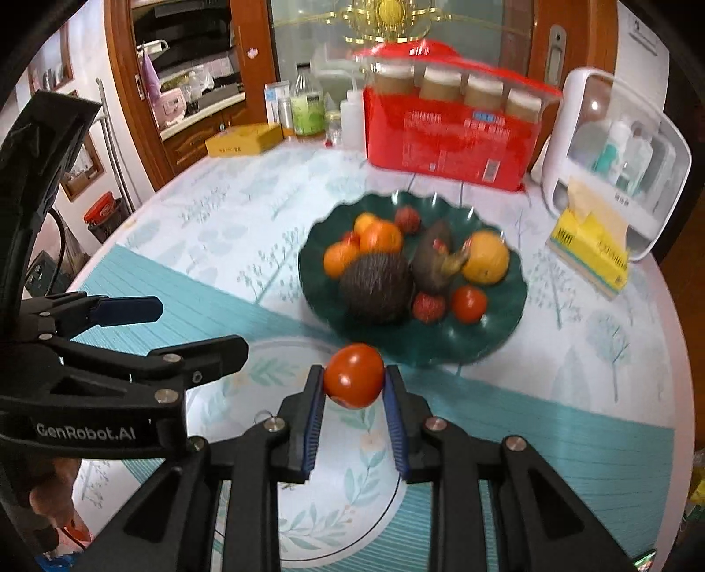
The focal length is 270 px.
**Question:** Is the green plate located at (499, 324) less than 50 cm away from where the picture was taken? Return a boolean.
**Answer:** true

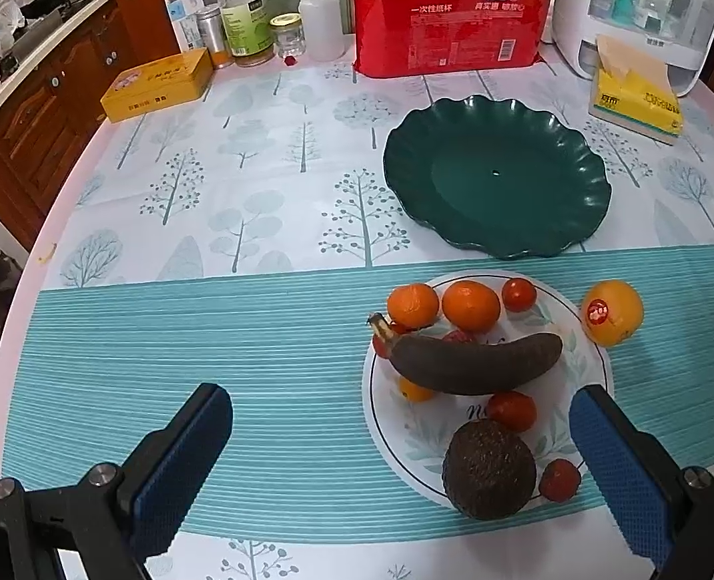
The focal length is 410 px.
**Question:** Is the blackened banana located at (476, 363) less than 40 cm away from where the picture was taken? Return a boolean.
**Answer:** true

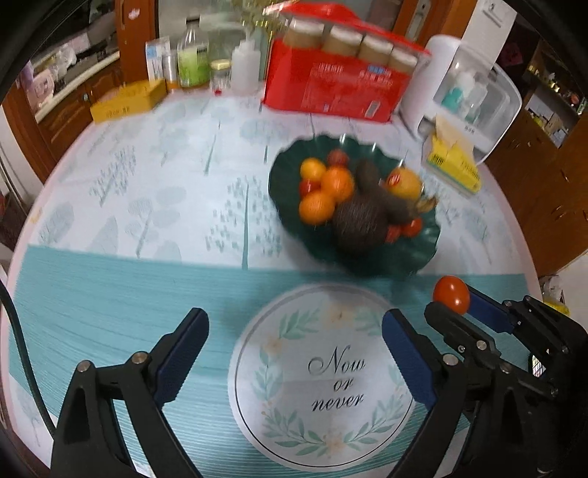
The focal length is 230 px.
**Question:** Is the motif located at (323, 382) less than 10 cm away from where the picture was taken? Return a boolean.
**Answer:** false

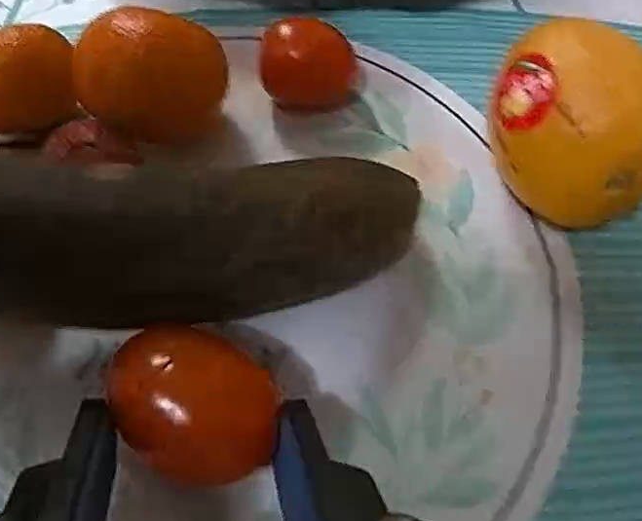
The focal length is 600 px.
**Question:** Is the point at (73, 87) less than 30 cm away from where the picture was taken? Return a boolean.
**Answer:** true

